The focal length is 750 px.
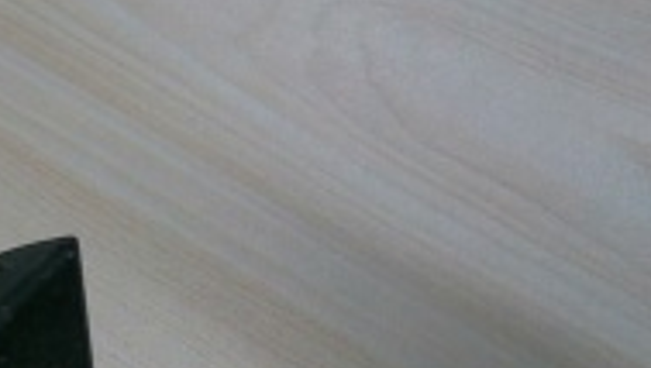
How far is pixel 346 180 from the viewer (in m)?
0.179

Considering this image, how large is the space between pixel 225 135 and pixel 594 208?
9.1 cm

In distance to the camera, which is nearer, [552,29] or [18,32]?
[552,29]

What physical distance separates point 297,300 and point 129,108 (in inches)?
2.82

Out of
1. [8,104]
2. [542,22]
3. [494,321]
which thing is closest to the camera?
[494,321]

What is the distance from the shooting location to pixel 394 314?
0.544 ft

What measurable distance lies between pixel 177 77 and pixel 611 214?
114mm

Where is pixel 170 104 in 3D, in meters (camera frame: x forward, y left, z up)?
(0.199, 0.040, 0.020)

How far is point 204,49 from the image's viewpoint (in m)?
0.202

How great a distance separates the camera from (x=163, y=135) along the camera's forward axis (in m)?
0.197

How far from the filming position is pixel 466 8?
0.186 m

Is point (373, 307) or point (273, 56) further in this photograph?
point (273, 56)

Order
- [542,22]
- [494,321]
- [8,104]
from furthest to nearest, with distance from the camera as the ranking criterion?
[8,104]
[542,22]
[494,321]

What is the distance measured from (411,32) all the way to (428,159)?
1.35 inches

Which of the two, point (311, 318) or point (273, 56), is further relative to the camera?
point (273, 56)

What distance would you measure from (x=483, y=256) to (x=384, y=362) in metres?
0.032

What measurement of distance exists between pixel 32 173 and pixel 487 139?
0.119 m

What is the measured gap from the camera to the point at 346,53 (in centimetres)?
19.1

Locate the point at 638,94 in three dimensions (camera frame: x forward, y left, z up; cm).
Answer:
(16.8, -7.2, 2.0)

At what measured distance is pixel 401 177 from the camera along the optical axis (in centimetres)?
17.6

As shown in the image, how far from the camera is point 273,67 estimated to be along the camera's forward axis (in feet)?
0.639

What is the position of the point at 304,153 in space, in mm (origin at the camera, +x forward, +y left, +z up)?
(185, 5, 7)

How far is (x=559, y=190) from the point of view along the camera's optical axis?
16.6cm
